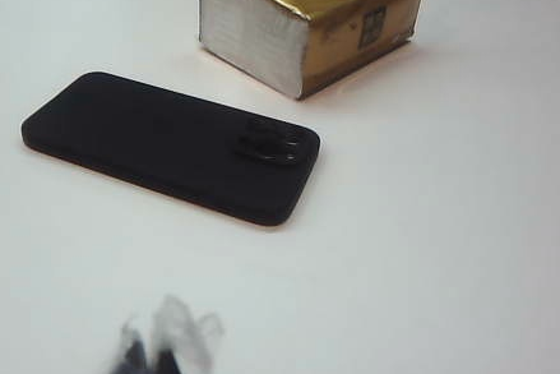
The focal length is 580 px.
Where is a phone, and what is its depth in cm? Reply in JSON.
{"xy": [228, 160], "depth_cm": 31.2}
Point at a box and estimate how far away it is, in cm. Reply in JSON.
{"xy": [300, 31], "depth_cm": 35.1}
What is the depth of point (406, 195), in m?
0.308
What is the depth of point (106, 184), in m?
0.309
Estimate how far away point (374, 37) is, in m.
0.403
